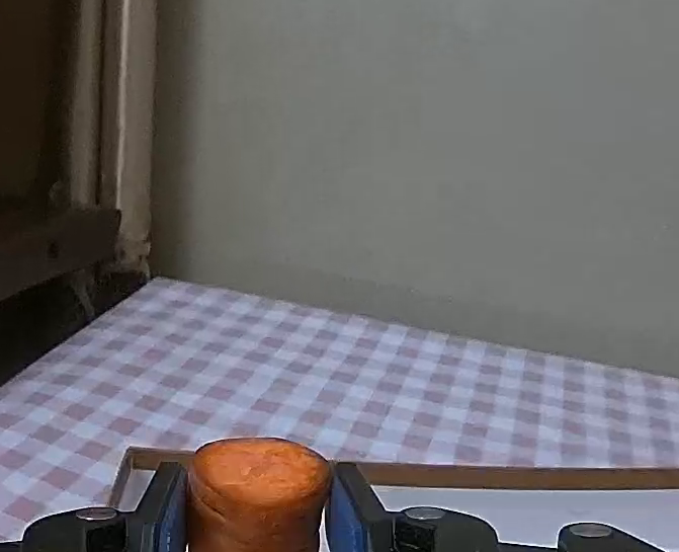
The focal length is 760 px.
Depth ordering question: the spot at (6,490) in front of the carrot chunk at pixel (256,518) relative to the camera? no
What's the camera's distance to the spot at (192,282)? 67.0 cm
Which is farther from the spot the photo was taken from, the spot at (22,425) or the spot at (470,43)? the spot at (470,43)
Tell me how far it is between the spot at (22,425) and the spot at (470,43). 41.0 cm
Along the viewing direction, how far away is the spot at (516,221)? 57.5 cm
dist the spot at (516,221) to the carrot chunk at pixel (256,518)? 47.9 cm
